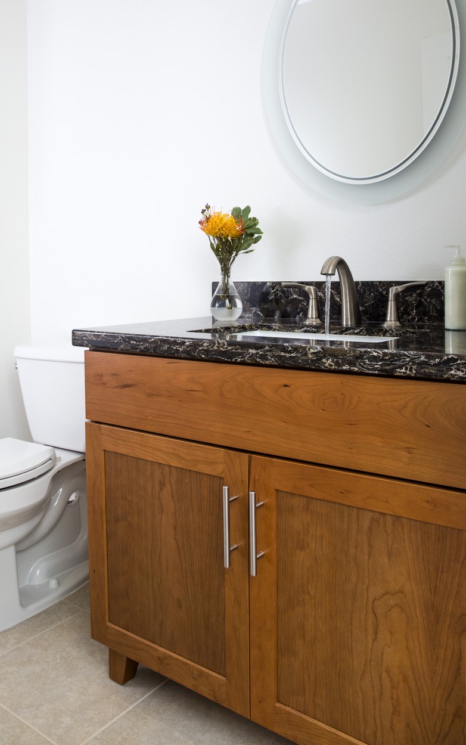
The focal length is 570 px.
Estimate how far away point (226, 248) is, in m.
1.48
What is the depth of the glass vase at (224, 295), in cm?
146.6
